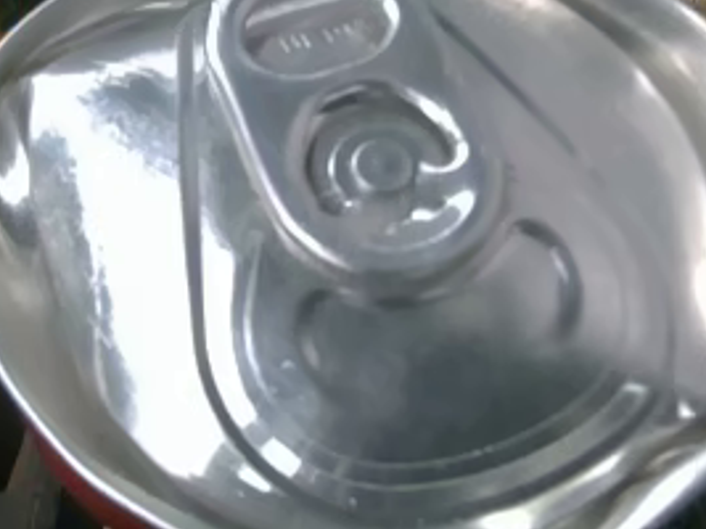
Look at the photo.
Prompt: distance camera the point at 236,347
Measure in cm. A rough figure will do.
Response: Approximately 9 centimeters

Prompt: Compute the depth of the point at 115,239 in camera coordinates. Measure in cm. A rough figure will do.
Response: Approximately 9 centimeters

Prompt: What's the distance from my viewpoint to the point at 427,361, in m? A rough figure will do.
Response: Approximately 0.09 meters

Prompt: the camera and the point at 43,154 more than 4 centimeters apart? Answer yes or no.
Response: Yes

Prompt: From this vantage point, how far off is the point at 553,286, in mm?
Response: Approximately 90 millimeters

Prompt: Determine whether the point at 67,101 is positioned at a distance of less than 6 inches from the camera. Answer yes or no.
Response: Yes

